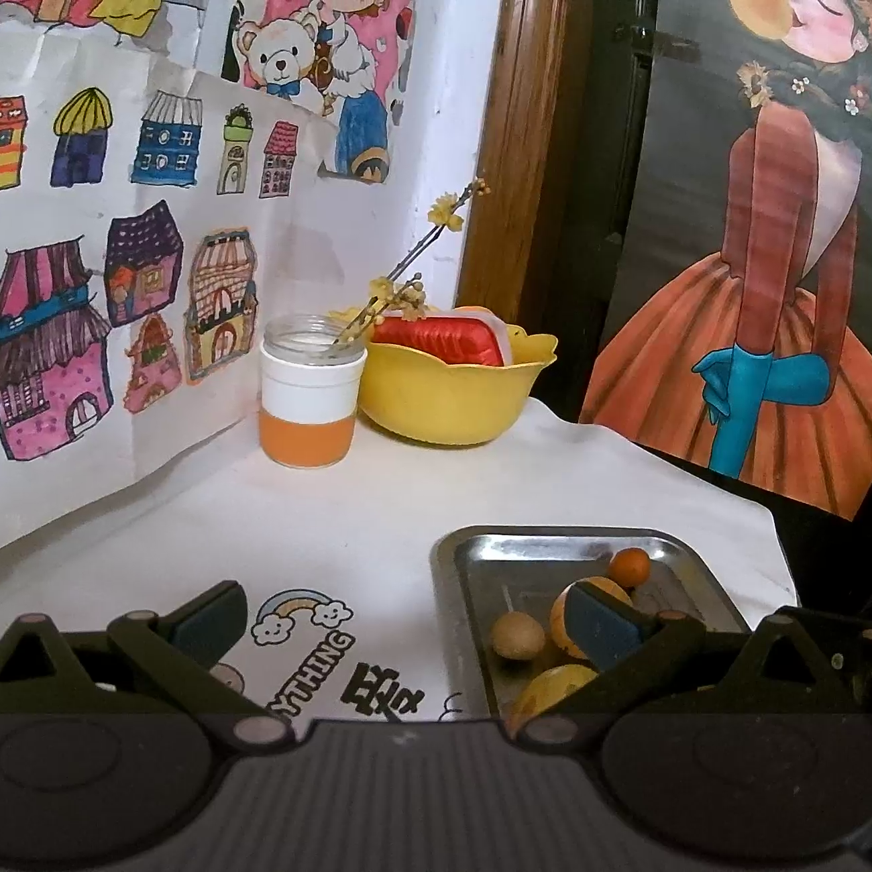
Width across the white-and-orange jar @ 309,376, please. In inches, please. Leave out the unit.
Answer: 3.0
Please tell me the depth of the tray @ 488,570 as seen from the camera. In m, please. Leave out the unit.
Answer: 0.325
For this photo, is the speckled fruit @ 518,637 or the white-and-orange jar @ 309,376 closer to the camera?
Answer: speckled fruit
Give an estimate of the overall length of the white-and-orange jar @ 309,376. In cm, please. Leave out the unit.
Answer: 12.5
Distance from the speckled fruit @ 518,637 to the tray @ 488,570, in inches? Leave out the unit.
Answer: 3.1
